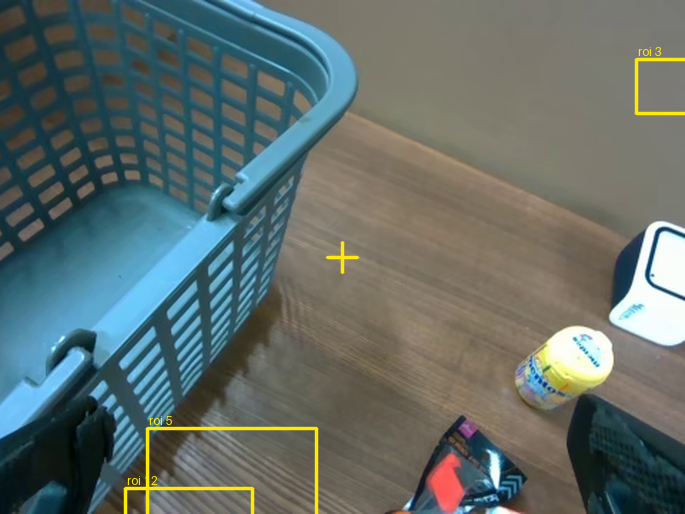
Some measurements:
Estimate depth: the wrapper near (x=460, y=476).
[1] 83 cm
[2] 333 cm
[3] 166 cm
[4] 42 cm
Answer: 4
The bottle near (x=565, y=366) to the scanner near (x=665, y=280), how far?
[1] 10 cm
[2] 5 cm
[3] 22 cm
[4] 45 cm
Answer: 3
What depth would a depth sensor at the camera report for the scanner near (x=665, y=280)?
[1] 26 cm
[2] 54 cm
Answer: 2
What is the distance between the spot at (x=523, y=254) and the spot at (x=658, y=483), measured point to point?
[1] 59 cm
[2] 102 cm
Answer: 1
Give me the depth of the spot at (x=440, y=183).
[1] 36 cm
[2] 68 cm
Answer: 2
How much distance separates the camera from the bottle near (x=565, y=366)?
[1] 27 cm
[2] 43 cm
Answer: 2
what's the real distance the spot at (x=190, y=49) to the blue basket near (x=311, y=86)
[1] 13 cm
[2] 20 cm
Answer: 1
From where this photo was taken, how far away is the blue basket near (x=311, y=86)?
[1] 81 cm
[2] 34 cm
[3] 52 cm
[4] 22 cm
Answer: 2
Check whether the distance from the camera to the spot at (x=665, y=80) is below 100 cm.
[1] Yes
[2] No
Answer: 1
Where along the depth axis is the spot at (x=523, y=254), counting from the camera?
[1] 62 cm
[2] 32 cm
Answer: 1
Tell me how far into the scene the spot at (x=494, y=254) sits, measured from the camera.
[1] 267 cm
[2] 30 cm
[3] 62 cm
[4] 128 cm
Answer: 3
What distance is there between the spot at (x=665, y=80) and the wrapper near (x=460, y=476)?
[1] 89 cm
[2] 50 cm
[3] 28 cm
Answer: 2
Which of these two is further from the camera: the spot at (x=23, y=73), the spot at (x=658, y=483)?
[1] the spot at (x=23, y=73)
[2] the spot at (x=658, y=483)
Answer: 1
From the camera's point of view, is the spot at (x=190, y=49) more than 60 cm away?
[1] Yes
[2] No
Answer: 2
